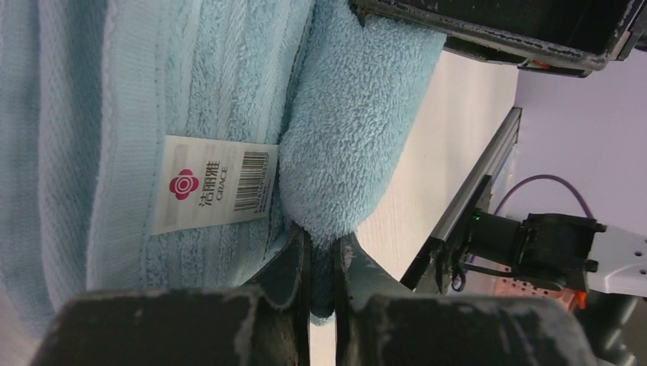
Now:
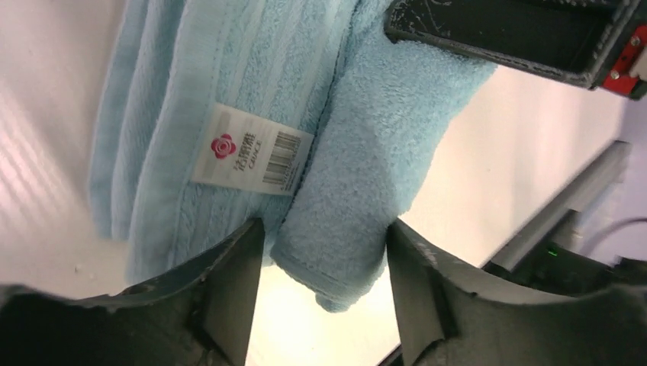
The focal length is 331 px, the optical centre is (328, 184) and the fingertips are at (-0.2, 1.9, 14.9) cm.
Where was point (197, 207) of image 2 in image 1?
[165, 261]
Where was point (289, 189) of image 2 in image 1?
[264, 210]
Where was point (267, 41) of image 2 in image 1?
[211, 45]
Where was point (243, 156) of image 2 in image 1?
[208, 189]
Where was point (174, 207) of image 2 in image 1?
[138, 270]
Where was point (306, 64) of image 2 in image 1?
[263, 67]
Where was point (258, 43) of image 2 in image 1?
[200, 49]
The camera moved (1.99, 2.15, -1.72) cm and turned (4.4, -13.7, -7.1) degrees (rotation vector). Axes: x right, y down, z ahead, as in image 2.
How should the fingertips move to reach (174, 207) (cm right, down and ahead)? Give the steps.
Same point in image 1: (138, 270)
Lens distortion: small
With the camera's turn undone = (138, 270) rotated by (-4.4, 13.7, 7.1) degrees = (220, 270)
Shift in y = 270 - 207 = 63 px
Pixels from centre = 270 - 184 = 86 px
Depth = (focal length * move down - pixels from centre * move ahead) / shift = (331 * 2.15 - 86 * (-1.72)) / 63 = (711.65 - (-147.92)) / 63 = 859.57 / 63 = 13.6 cm
Right of the camera = (x - centre x) * depth / focal length = (174 - 328) * 13.6 / 331 = -6.3 cm
Down from the camera = (y - centre y) * depth / focal length = (207 - 184) * 13.6 / 331 = 0.9 cm
From the fingertips = (right, down, depth) - fingertips = (-6.3, 0.9, 13.6) - (-0.2, 1.9, 14.9) = (-6.1, -1.0, -1.3) cm
Would the fingertips close on that exact spot? no
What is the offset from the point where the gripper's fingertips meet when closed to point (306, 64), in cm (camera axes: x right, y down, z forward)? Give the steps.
Same point in image 1: (263, 67)
Lens distortion: small
With the camera's turn undone = (263, 67) rotated by (-4.4, 13.7, 7.1) degrees = (356, 94)
Shift in x = 356 - 306 = 50 px
Pixels from centre = 356 - 328 = 28 px
Depth = (focal length * move right - pixels from centre * move ahead) / shift = (331 * 1.99 - 28 * (-1.72)) / 50 = (658.69 - (-48.16)) / 50 = 706.85 / 50 = 14.1 cm
Right of the camera = (x - centre x) * depth / focal length = (306 - 328) * 14.1 / 331 = -0.9 cm
Down from the camera = (y - centre y) * depth / focal length = (64 - 184) * 14.1 / 331 = -5.1 cm
From the fingertips = (right, down, depth) - fingertips = (-0.9, -5.1, 14.1) - (-0.2, 1.9, 14.9) = (-0.7, -7.0, -0.8) cm
Would the fingertips close on that exact spot? no
